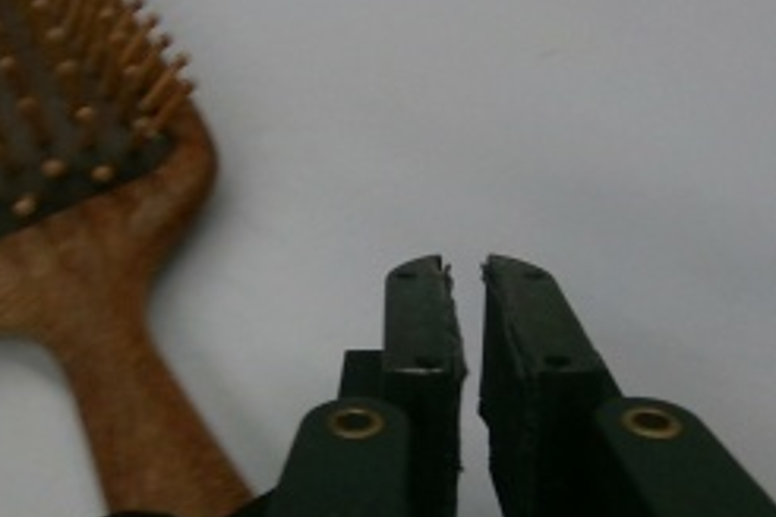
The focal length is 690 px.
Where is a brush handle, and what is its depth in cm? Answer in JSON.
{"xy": [168, 471], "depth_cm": 10.0}
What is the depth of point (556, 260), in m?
0.160
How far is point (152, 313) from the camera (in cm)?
14.6
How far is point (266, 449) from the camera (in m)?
0.134
